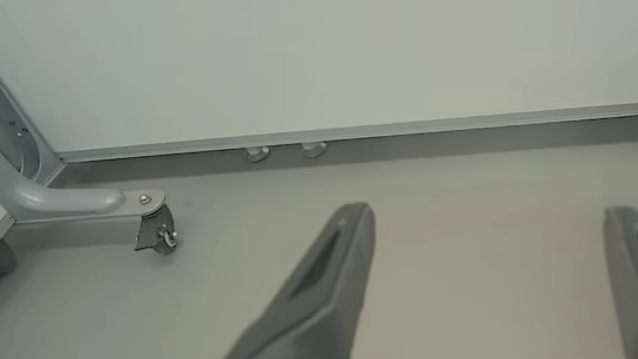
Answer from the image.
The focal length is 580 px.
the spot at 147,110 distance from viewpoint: 35.0 in
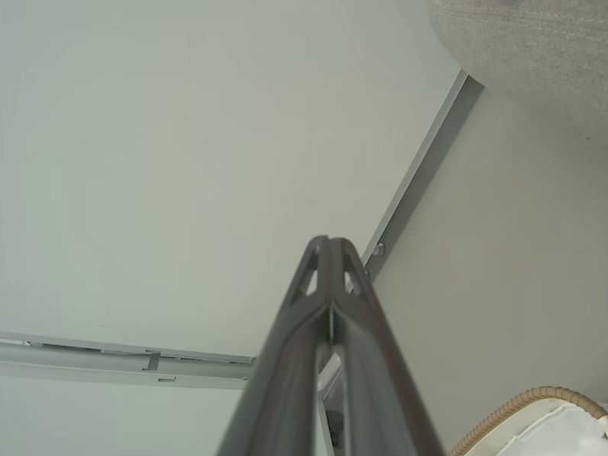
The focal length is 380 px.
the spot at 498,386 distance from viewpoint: 22.0 in
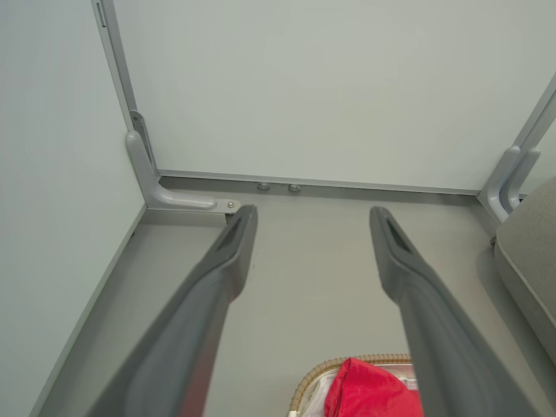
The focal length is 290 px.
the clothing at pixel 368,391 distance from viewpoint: 13.9 in
